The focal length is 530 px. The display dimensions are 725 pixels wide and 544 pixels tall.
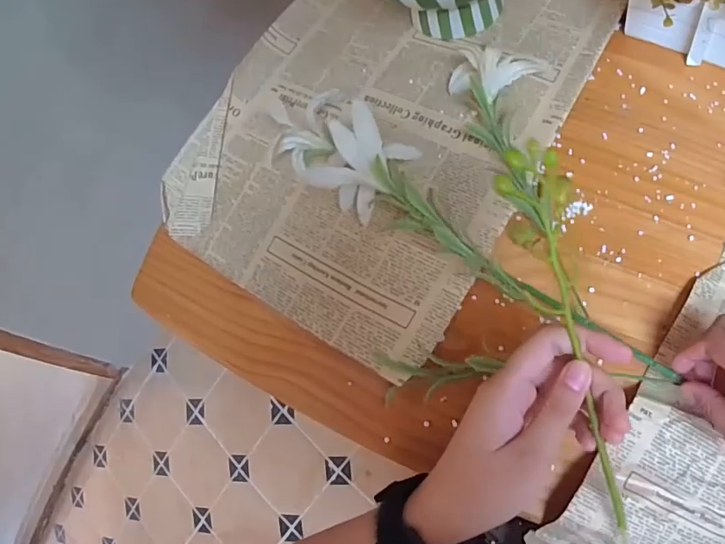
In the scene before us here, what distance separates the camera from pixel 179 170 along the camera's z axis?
530 mm

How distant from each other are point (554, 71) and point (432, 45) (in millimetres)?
130

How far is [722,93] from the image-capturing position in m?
0.384

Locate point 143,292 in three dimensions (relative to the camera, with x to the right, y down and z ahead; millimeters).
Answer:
(-244, 21, 541)

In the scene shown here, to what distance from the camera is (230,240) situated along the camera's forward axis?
1.673 feet

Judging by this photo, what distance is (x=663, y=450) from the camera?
0.312 metres

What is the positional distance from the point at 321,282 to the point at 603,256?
0.775 feet

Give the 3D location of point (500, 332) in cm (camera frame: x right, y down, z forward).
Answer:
(10.2, 4.5, 38.5)

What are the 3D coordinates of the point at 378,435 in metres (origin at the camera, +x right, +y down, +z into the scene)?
(0.008, 0.128, 0.406)

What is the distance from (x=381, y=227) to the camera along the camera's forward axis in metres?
0.453

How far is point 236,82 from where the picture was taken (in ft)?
1.819

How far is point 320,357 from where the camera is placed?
430 mm

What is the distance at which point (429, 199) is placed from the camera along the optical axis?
0.439m

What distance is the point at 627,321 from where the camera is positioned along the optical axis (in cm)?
36.4
